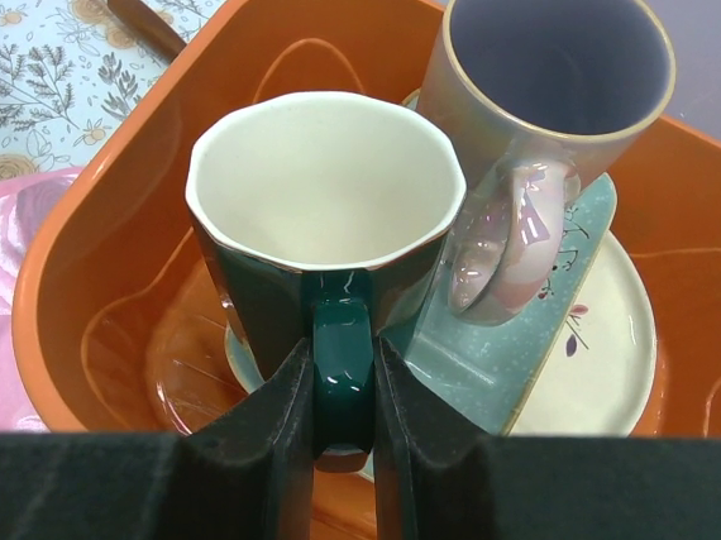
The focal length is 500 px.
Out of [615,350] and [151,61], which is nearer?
[615,350]

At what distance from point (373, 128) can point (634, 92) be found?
3.72 inches

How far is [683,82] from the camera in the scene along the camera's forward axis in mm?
335

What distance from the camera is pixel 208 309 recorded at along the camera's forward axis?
1.073 feet

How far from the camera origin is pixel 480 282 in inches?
9.12

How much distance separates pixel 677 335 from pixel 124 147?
0.386 meters

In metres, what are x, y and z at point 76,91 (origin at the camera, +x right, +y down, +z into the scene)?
(-0.231, -0.145, 0.401)

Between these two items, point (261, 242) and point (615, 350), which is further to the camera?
point (615, 350)

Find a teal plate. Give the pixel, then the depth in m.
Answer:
(540, 344), 0.240 m

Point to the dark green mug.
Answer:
(276,295)

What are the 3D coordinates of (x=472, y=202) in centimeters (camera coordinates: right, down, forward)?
(4.6, -2.8, 20.9)

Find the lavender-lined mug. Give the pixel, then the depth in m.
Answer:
(553, 91), 0.207 m

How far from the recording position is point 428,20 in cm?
28.0

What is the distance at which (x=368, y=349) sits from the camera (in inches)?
4.79

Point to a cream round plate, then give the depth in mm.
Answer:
(603, 371), 278 mm

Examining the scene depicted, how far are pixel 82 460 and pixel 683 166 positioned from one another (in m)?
0.339

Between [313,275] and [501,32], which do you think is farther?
[501,32]

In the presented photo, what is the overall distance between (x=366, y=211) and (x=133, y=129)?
4.16 inches

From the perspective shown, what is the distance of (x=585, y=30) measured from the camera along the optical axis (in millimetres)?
196

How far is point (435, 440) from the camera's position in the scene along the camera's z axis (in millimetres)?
74

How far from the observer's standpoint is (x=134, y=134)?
0.205 m
